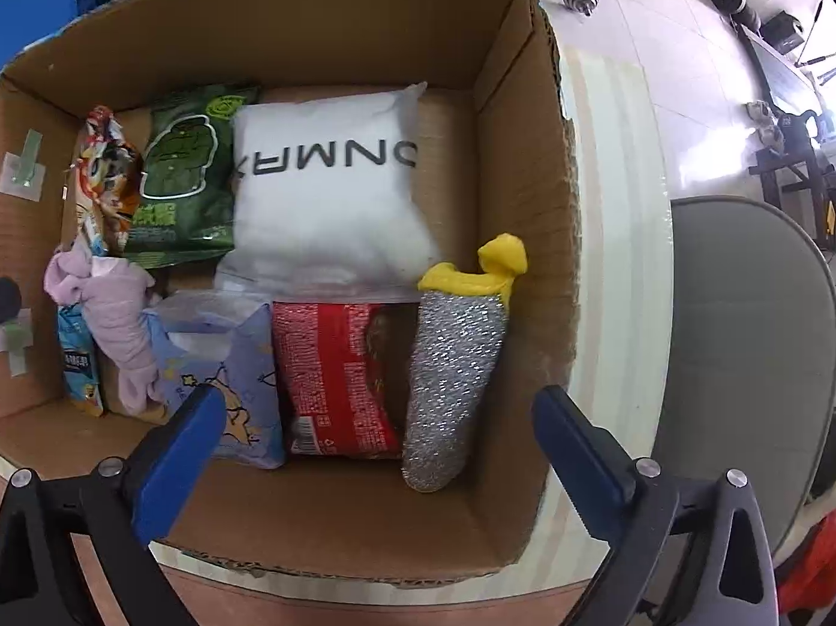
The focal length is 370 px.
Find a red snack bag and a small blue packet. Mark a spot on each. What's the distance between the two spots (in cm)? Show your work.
Red snack bag: pixel (328, 368), depth ≈ 18.0 cm
Small blue packet: pixel (211, 338), depth ≈ 17.2 cm
Gap across the image ≈ 6.1 cm
Depth gap = 18.0 - 17.2 = 0.8 cm
Distance = √(gap across the image² + depth gap²) = √(6.1² + 0.8²) = 6.2 cm
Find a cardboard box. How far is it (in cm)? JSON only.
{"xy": [288, 24], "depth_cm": 15.6}
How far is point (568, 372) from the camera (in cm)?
11.1
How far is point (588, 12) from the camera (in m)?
0.896
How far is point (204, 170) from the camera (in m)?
0.183
